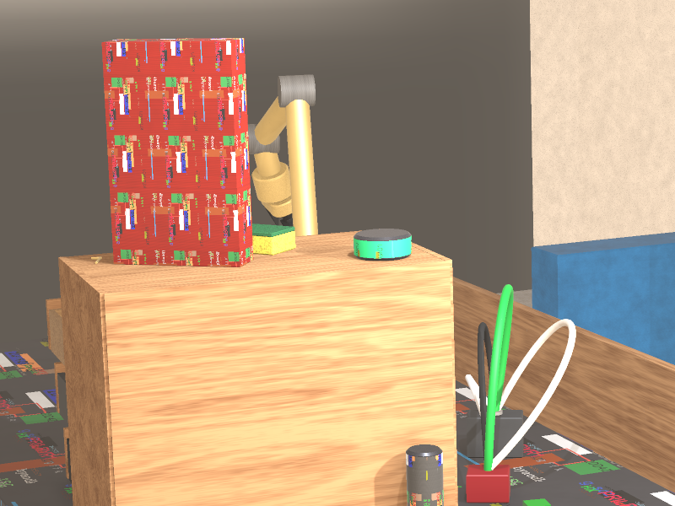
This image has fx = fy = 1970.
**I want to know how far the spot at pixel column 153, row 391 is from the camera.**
approximately 273 cm

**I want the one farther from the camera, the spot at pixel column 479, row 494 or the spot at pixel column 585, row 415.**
the spot at pixel column 585, row 415

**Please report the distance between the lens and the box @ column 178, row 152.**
approximately 284 cm

